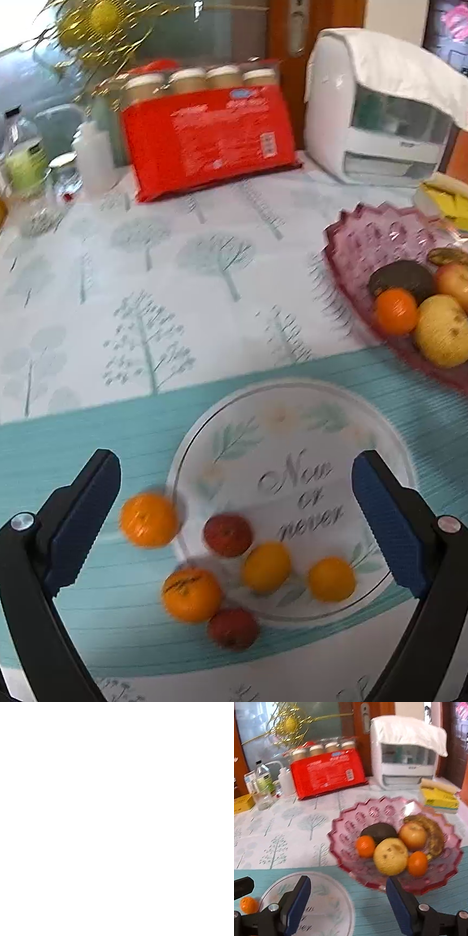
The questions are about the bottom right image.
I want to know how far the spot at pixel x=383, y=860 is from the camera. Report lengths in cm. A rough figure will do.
Looks like 24 cm.
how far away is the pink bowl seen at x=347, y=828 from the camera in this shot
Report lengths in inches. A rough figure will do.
Estimated at 13 in.
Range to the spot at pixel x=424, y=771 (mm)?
About 510 mm from the camera.
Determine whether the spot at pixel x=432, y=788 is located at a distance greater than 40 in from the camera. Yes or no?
No
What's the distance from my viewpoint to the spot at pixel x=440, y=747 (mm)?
Depth: 440 mm.
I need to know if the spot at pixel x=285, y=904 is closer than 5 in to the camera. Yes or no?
Yes
